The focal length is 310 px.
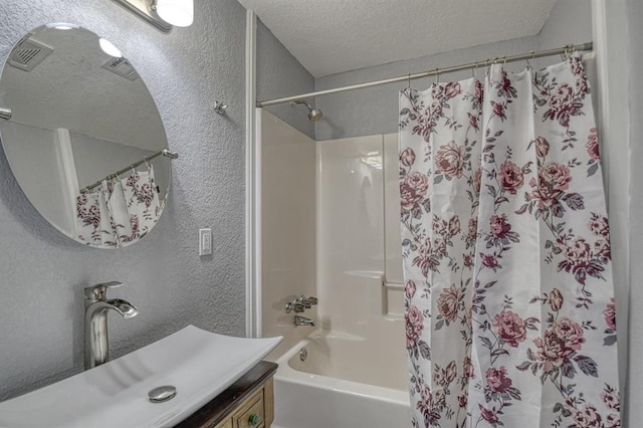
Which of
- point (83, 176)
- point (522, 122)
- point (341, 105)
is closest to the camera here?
point (83, 176)

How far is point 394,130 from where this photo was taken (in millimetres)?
2281

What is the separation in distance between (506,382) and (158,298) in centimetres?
128

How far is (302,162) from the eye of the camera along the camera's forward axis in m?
2.24

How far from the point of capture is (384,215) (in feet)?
7.45

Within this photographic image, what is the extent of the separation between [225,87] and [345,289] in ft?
5.22

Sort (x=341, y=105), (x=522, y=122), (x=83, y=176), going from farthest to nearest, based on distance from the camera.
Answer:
(x=341, y=105), (x=522, y=122), (x=83, y=176)

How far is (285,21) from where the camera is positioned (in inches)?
70.7

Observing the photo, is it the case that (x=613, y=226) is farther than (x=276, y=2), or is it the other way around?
(x=276, y=2)

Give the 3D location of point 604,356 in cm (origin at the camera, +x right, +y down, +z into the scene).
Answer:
(90, 45, 98)

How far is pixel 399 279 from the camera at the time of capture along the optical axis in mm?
2219

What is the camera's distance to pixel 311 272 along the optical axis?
7.68 feet

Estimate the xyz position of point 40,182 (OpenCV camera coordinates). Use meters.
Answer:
(-0.73, -0.08, 0.80)

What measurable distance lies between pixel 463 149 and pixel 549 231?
417 mm

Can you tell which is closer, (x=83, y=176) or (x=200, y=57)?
(x=83, y=176)

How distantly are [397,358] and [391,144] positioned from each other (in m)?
1.51

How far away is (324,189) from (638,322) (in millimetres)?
1867

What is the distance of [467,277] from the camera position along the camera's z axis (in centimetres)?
124

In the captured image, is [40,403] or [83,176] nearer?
[40,403]

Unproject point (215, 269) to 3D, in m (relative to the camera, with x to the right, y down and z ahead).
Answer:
(-0.49, 0.26, 1.41)

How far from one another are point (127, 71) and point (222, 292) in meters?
0.97

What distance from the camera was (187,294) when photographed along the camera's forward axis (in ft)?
4.10

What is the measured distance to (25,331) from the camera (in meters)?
0.77
